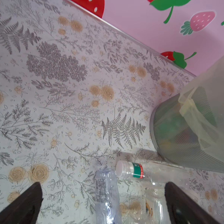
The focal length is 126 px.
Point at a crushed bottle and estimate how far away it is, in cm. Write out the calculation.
Location: (106, 191)
Opposite edges: (95, 198), (119, 195)
Apparent span = √((119 - 95)² + (198 - 195)²) = 24 px
True span ≈ 5.2 cm
Distance = focal length × true span / apparent span = 126 × 5.2 / 24 = 27.3 cm
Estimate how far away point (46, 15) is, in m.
0.363
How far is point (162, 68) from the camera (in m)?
0.507
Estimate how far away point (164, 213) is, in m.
0.365
